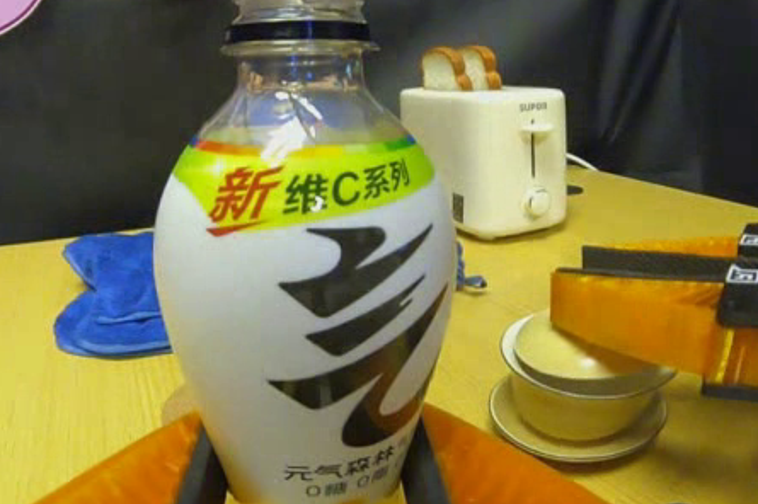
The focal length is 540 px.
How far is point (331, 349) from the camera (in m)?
0.082
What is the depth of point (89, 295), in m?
0.429
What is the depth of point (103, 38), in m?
0.657
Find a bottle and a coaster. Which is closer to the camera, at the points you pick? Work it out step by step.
Bottle: pixel (304, 217), depth ≈ 8.0 cm
Coaster: pixel (568, 452), depth ≈ 19.8 cm
Depths: 8.0 < 19.8
Answer: bottle
